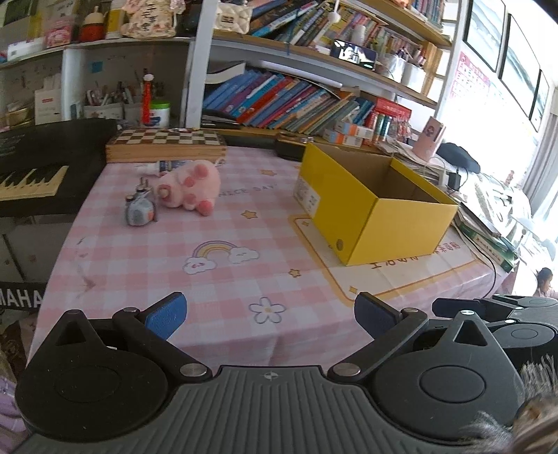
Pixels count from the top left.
what is distance of the pink plush pig at pixel <190, 189> to the camera
a) 39 cm b) 20 cm c) 76 cm
=> a
Is pixel <482, 156> nearer the camera than pixel <133, 54>, or is it the reverse?
a) pixel <482, 156> b) pixel <133, 54>
=> b
How far apart are pixel <133, 54> and the pink plush pig at pixel <190, 189> in real space, point to point?
a) 105 cm b) 73 cm
=> b
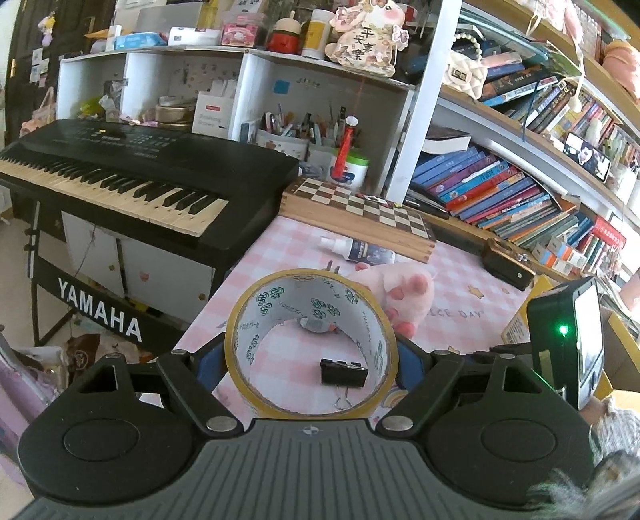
what is distance of the tape roll at pixel <311, 344> to the camera
a) 30 cm b) 145 cm c) 66 cm d) 14 cm
=> a
Is pixel <202, 228> nearer the camera than pixel <511, 156>, or is it the reverse?
a) pixel <511, 156> b) pixel <202, 228>
=> b
How far apart are pixel <88, 257> and the tape roll at pixel <311, 344> in real space, point to point?
a) 240 cm b) 112 cm c) 515 cm d) 52 cm
=> b
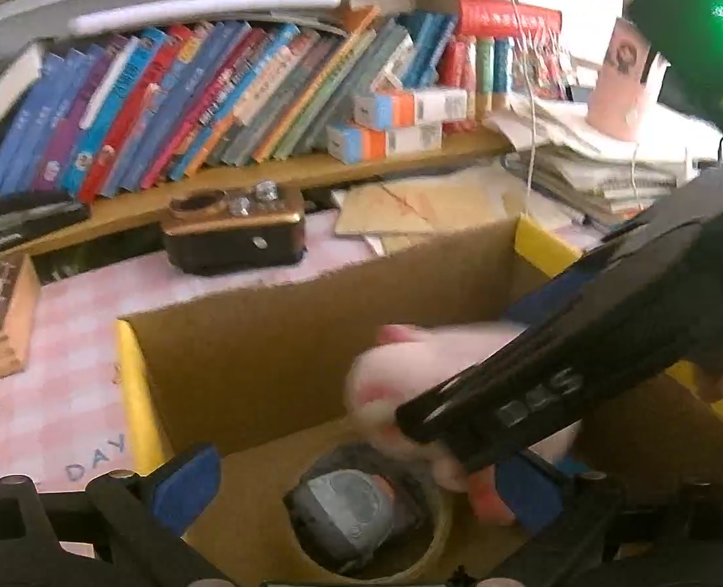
what is distance of the small brown radio at pixel <235, 230> to the camera
a) 9 cm b) 43 cm c) 20 cm
=> b
Is the grey toy car at pixel <350, 520> nearer the camera than the cardboard box at pixel <255, 355>, or is it the reverse?
a) the grey toy car b) the cardboard box
=> a
How far apart are the small brown radio at pixel <235, 230> and pixel <195, 292> in real space, point to point?
a) 7 cm b) 13 cm c) 3 cm d) 2 cm
=> a
